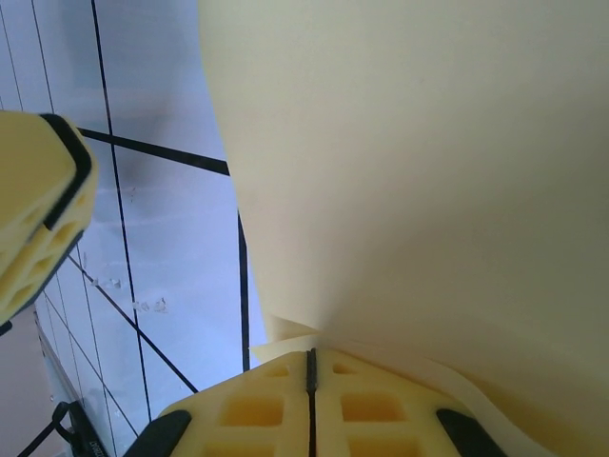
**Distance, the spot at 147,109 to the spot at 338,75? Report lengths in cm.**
9.1

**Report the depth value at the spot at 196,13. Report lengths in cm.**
10.2

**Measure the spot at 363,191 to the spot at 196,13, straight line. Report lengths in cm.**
7.2

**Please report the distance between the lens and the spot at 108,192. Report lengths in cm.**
18.8

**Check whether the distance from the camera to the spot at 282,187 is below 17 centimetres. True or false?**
True.

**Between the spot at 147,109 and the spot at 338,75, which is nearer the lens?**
spot at 338,75

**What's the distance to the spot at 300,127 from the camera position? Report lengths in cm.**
8.2

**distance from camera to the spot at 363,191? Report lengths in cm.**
7.3

